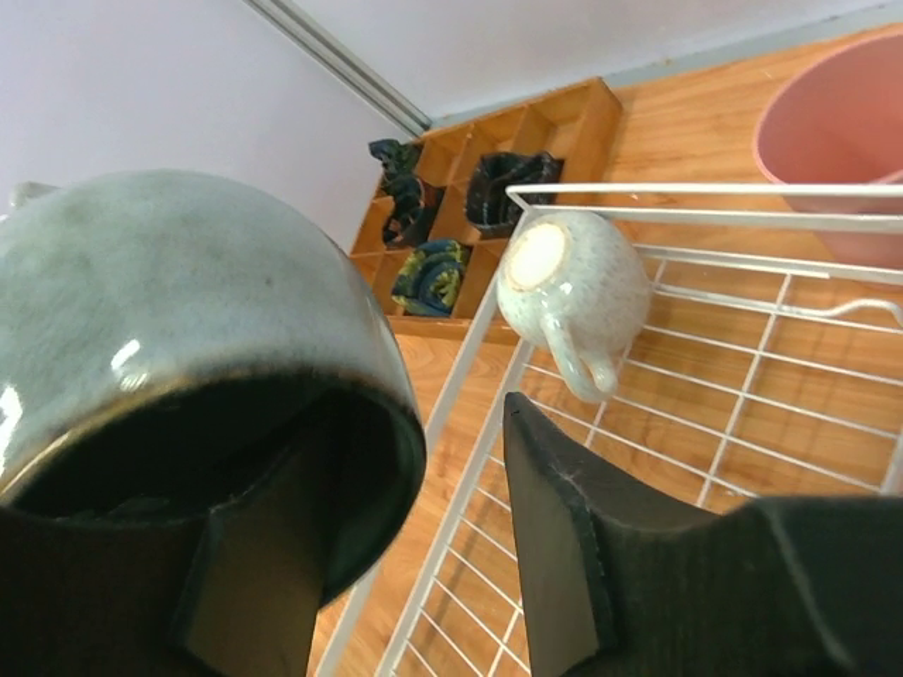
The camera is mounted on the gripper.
Which lies nearer to the arm's fingertips, the handle seen at 597,388 or the pink tumbler seen at 833,127? Tell me briefly.
Answer:
the handle
how far forward along the approach axis is the mug seen at 574,289 relative to the finger tips
Tell me briefly.
Answer:
155 mm or so.
Tell me the sideways offset of the mug seen at 574,289 relative to the end effector. Tell me briefly.
Answer:
84 mm right, roughly.
